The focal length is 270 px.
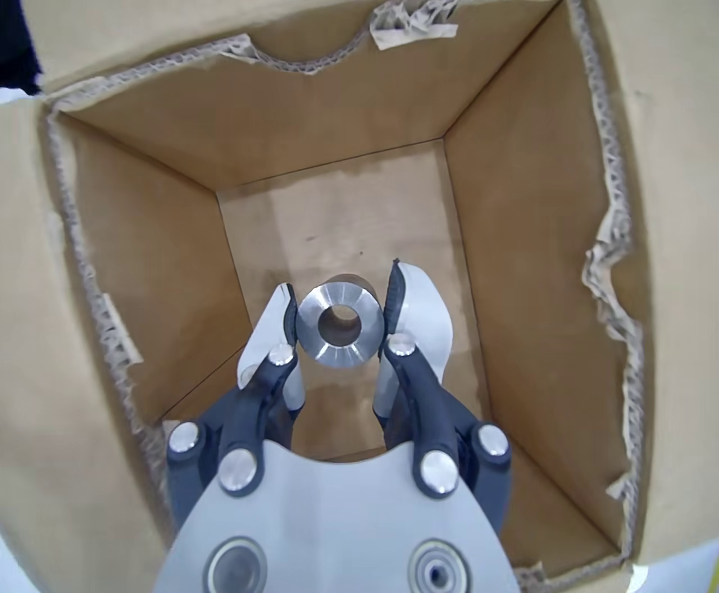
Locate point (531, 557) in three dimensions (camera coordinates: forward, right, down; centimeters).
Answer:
(14.1, 11.0, 16.3)

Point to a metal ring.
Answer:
(338, 328)

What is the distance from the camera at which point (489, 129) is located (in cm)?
17.7

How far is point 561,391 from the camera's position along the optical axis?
0.530ft

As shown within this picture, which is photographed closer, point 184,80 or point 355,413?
point 184,80

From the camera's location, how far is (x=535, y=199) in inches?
5.92

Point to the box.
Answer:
[336, 112]

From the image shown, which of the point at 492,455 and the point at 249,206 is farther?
the point at 249,206

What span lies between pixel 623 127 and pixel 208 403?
0.25 metres

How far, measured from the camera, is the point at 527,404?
0.20m

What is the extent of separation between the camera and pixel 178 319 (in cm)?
15.4

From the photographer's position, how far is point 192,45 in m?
0.10

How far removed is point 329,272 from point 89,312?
6.88 inches

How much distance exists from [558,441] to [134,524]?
0.25 meters

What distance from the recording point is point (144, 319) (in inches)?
5.01

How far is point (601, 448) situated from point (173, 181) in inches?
12.25

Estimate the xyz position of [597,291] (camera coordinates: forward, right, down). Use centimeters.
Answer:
(11.9, 11.8, 0.3)

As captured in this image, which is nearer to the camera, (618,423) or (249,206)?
(618,423)

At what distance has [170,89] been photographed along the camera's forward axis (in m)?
0.11
